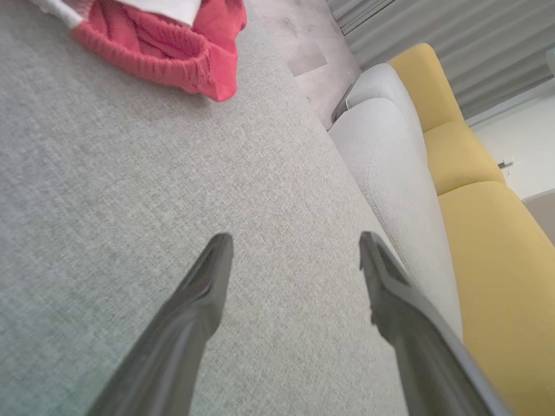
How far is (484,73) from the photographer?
303.3 centimetres

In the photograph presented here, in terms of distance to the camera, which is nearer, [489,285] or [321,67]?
[489,285]

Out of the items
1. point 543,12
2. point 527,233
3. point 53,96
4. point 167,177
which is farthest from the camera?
point 543,12

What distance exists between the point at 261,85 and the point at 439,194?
1659mm

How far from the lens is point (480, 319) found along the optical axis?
2.828 feet

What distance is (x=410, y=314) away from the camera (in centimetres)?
7.2

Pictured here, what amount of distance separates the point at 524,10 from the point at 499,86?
660 millimetres

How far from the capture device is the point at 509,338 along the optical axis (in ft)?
2.533

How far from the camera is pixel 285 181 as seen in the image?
0.777ft

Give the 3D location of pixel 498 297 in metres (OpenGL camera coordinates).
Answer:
(0.656, -0.266, -0.895)

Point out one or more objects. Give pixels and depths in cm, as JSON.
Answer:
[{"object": "garment", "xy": [163, 26], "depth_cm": 15.8}]

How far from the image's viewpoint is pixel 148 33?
16.5 centimetres

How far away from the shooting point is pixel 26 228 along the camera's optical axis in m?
0.106

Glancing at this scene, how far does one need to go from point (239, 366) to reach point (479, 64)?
3794 millimetres

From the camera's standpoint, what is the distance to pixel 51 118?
0.124 meters

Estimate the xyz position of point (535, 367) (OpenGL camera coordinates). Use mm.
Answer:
(600, -372, -683)

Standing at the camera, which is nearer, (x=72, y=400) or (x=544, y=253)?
(x=72, y=400)

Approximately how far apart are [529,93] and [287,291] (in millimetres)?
3755
